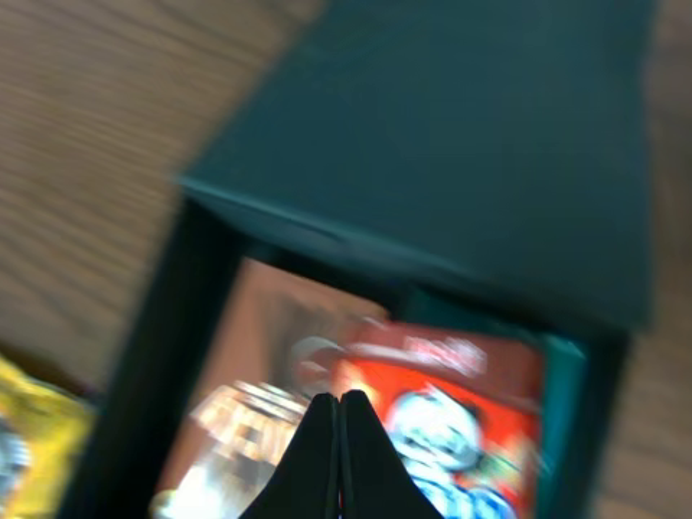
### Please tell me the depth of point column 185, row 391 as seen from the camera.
about 25.2 cm

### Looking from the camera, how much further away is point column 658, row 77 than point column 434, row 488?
about 11.0 cm

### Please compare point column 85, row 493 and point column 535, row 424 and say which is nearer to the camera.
point column 535, row 424

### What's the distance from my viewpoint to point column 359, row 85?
about 24.7 cm

